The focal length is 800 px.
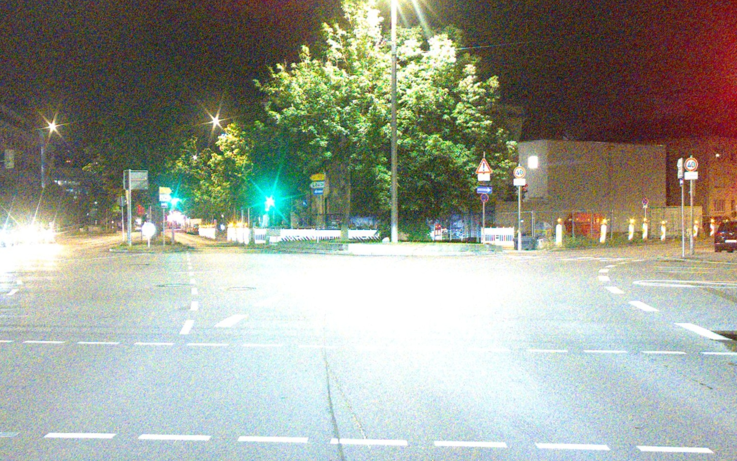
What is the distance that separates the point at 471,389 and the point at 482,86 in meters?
39.5

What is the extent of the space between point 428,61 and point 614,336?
33.5 metres

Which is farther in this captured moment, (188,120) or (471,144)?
(188,120)

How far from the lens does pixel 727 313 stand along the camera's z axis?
43.6 feet

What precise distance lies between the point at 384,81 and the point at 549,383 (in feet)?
113

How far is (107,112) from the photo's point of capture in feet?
192

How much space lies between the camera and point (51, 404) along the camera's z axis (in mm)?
6664

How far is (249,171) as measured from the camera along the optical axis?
62.0 meters

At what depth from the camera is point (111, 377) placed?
7824 millimetres

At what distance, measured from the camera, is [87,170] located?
58031 millimetres

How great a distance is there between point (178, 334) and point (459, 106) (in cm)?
3446

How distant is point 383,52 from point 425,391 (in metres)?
38.7

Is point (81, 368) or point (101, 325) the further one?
point (101, 325)

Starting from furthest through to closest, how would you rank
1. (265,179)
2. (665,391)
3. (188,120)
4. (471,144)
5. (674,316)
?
1. (188,120)
2. (265,179)
3. (471,144)
4. (674,316)
5. (665,391)

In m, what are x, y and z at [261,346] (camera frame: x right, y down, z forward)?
(-1.33, 1.36, 9.89)

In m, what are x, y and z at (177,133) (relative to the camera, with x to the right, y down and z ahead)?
(-14.74, -7.13, 61.31)

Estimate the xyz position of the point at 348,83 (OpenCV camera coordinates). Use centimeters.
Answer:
(-100, -707, 4033)

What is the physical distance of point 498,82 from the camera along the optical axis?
45.8 metres

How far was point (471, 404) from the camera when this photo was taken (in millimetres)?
6816

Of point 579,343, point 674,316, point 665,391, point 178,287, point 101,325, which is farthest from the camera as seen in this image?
point 178,287

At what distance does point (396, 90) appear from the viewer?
38012 mm

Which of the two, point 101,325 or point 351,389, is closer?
point 351,389

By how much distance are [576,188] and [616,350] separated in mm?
68484
